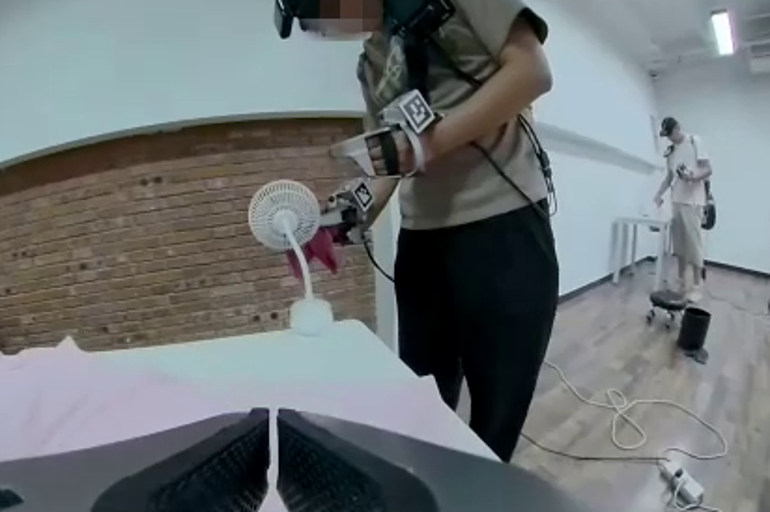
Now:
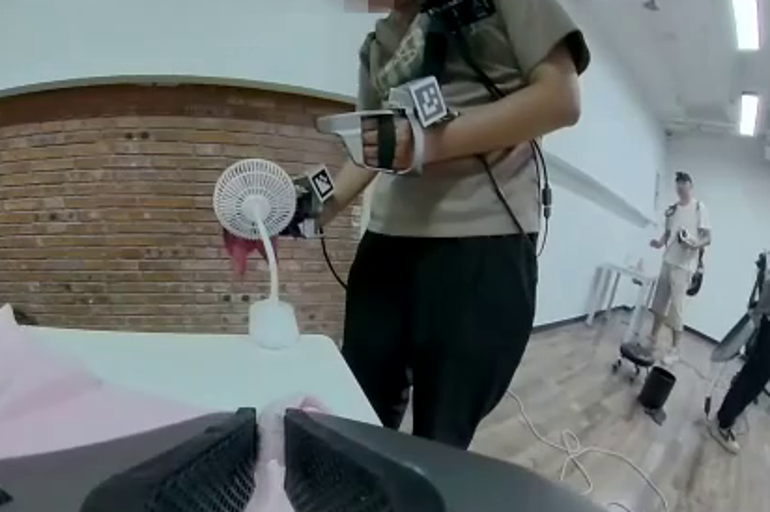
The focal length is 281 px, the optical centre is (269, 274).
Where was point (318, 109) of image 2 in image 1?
[312, 128]
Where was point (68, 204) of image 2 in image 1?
[95, 253]
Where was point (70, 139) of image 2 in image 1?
[89, 193]
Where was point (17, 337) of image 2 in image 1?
[85, 363]
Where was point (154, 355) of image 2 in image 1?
[213, 356]
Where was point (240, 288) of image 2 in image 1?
[267, 307]
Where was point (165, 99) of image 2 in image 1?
[171, 144]
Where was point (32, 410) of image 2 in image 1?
[118, 409]
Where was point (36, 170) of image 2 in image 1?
[61, 226]
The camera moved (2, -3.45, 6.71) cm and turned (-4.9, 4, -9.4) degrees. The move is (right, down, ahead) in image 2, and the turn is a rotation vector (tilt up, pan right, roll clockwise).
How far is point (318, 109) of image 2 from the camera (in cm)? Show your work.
In image 1: (312, 128)
Lens distortion: too large to triangulate
Depth by eye ≈ 122.8 cm
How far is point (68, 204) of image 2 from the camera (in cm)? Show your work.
In image 1: (95, 253)
Lens distortion: too large to triangulate
Depth by eye ≈ 113.9 cm
